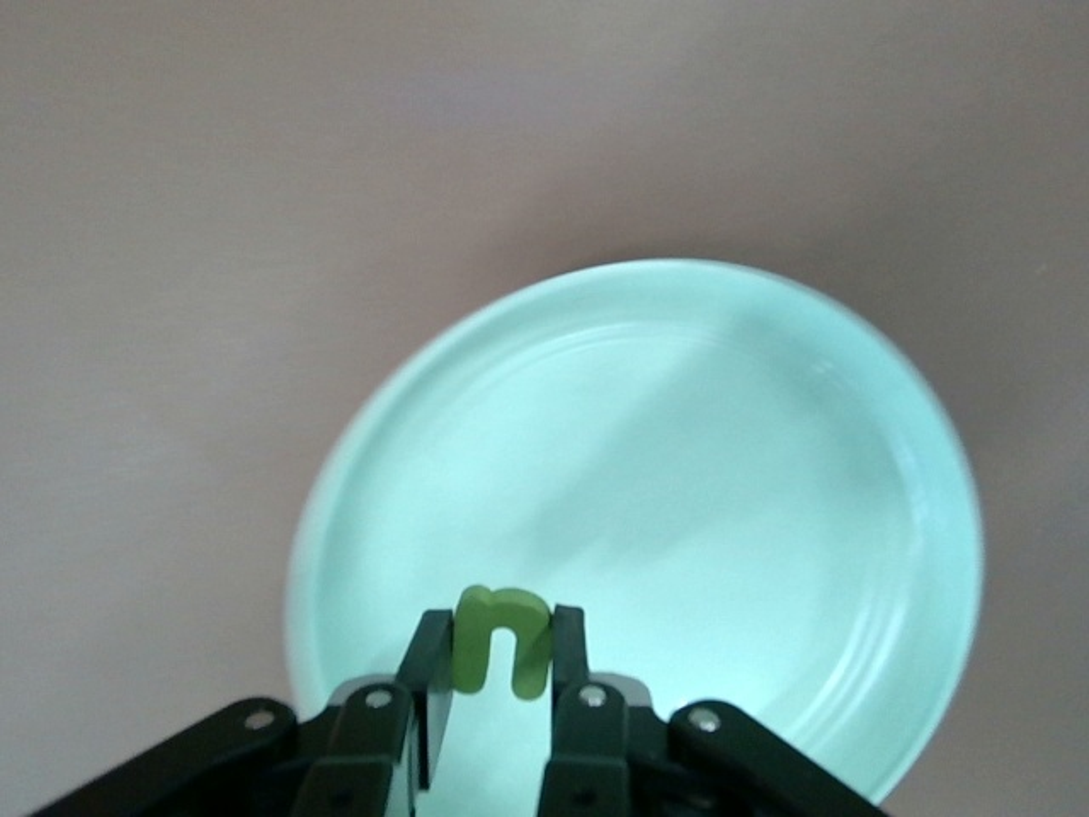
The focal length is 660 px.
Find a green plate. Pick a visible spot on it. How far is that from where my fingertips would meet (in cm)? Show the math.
Where the fingertips would meet: at (505, 651), depth ≈ 16.4 cm
Green plate: at (683, 450), depth ≈ 19.9 cm
Forward = object depth − fingertip depth = 19.9 − 16.4 = 3.5 cm
Right of the fingertips ≈ 5.1 cm
Down from the fingertips ≈ -4.8 cm
Distance = √(forward² + right² + down²) = √(3.5² + 5.1² + (-4.8)²) = 7.8 cm
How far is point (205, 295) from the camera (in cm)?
18.5
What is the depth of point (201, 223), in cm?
18.2
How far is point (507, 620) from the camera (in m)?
0.147
